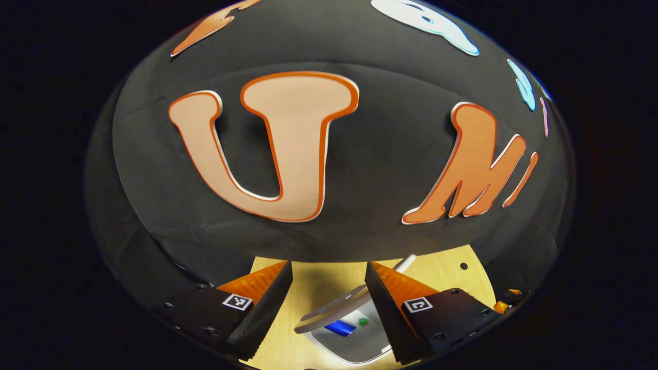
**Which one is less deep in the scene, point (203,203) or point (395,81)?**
point (395,81)

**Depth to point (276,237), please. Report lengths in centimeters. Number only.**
41.0

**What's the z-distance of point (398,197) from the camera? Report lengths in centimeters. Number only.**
31.1

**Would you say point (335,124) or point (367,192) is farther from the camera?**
point (367,192)

